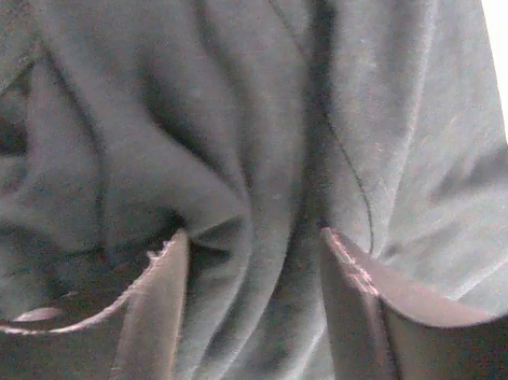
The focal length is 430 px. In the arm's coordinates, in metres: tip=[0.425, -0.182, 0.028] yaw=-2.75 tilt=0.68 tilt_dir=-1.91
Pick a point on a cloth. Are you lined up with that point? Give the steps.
Cloth: at (250, 85)
Spot straight below the gripper: (255, 233)
Offset right in the image ≈ 0.001 m
Offset up in the image ≈ 0.050 m
Image right, in the arm's axes = (cos(yaw), sin(yaw)) = (cos(-2.75), sin(-2.75)) = (-0.924, -0.382)
Image up, in the arm's axes = (-sin(yaw), cos(yaw)) = (0.382, -0.924)
Move = offset right × image right + offset up × image up = 0.001 × (-0.924, -0.382) + 0.050 × (0.382, -0.924) = (0.018, -0.047) m
Target = tip + move = (0.425, -0.182) + (0.018, -0.047) = (0.443, -0.229) m
Distance to move = √(0.018² + (-0.047)²) = 0.050 m
Lined up (within 0.02 m)? 0.050 ≥ 0.02, so no
